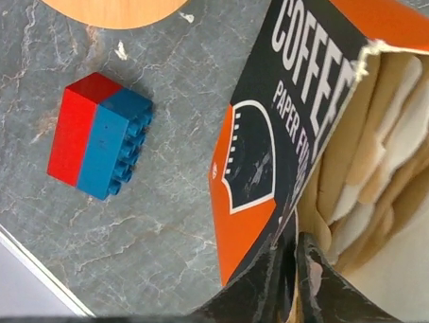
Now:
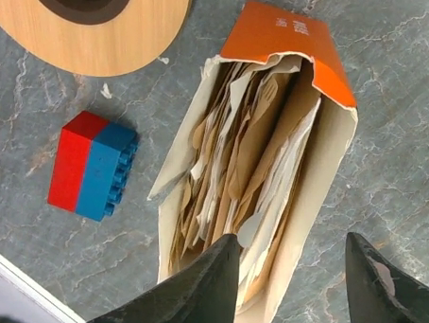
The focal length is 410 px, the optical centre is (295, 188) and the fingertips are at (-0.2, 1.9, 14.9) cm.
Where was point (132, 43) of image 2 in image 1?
out of view
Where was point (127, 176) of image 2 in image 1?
[137, 152]
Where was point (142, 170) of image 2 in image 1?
[156, 146]
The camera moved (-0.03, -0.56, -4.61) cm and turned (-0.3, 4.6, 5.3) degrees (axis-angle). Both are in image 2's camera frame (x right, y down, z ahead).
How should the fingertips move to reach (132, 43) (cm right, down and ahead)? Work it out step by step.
Match in image 1: out of view, so can't triangulate
Estimated depth: about 23.5 cm
Right of the camera = (x - centre x) * depth / focal length = (132 - 295) * 23.5 / 410 = -9.3 cm
Down from the camera = (y - centre y) * depth / focal length = (43 - 188) * 23.5 / 410 = -8.3 cm
Offset = (right, down, depth) - fingertips = (-9.3, -8.3, 23.5) - (-0.2, 1.9, 14.9) = (-9.1, -10.2, 8.6) cm
Between the fingers? no
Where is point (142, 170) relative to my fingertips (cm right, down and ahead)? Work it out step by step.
Match in image 1: (156, 146)
Lens distortion: small
Without the rotation = (156, 146) rotated by (0.3, -4.6, -5.3) degrees = (115, 157)
Parallax in x = 115 - 142 = -27 px
Pixels from centre = 115 - 295 = -180 px
Depth = (focal length * move right - pixels from centre * move ahead) / parallax = (410 * (-0.03) - (-180) * (-4.61)) / (-27) = (-12.3 - 829.8) / (-27) = -842.1 / (-27) = 31.2 cm
Right of the camera = (x - centre x) * depth / focal length = (142 - 295) * 31.2 / 410 = -11.6 cm
Down from the camera = (y - centre y) * depth / focal length = (170 - 188) * 31.2 / 410 = -1.4 cm
Offset = (right, down, depth) - fingertips = (-11.6, -1.4, 31.2) - (-0.2, 1.9, 14.9) = (-11.4, -3.3, 16.3) cm
Between the fingers? no
